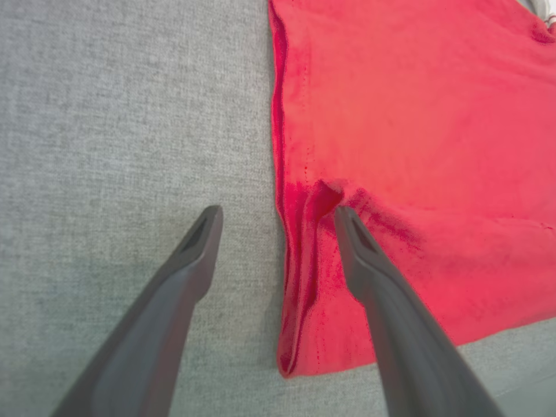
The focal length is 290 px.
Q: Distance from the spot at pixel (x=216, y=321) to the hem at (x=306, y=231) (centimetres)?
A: 5.2 cm
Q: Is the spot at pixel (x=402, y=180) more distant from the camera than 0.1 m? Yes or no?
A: yes
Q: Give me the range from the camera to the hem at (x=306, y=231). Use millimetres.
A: 123 mm
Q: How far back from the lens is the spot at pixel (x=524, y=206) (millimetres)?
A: 193 mm
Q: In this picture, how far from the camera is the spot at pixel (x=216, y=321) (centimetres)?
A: 11.4 cm
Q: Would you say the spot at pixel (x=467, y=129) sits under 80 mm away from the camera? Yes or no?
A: no
